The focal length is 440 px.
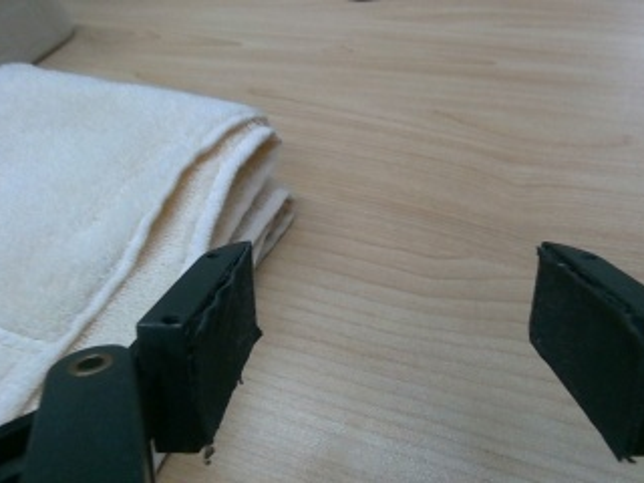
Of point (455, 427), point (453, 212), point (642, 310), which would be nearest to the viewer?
point (642, 310)

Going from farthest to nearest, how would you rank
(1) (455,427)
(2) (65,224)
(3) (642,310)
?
1. (2) (65,224)
2. (1) (455,427)
3. (3) (642,310)

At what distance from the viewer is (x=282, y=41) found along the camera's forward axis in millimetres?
309

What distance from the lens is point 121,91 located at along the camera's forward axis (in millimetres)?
188

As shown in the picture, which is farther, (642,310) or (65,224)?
(65,224)

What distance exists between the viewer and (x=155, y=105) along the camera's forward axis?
0.584ft

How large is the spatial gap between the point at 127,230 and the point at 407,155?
131 mm

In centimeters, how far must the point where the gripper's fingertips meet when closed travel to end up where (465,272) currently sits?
6.9

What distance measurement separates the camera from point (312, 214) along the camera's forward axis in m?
0.20

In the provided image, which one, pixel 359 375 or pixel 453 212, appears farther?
pixel 453 212

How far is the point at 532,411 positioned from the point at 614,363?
74mm

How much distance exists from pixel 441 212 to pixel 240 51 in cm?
20.1

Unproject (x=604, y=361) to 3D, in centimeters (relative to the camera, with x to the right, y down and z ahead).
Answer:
(4.8, 2.0, 7.0)

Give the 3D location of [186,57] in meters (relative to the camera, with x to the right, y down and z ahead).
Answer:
(-0.094, -0.129, 0.313)

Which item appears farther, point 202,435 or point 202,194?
point 202,194

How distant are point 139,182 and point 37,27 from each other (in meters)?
0.26

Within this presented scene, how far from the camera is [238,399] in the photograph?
15.0cm

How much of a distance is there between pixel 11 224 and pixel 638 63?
31.6 cm

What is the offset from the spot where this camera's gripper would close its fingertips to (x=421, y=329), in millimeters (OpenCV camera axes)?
(19, 25, 44)

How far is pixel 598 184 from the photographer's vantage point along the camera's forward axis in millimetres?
186

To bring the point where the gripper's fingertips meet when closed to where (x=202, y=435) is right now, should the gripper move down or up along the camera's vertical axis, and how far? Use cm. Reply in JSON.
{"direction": "down", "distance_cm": 2.4}

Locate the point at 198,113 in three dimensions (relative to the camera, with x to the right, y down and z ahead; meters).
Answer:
(-0.047, -0.049, 0.171)

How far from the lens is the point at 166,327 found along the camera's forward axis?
66mm

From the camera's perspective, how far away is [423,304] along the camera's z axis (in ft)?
0.53

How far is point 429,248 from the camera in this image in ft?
0.58

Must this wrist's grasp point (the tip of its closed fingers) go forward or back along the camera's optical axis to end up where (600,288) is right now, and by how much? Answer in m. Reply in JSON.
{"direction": "back", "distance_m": 0.039}

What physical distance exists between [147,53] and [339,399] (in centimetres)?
29.2
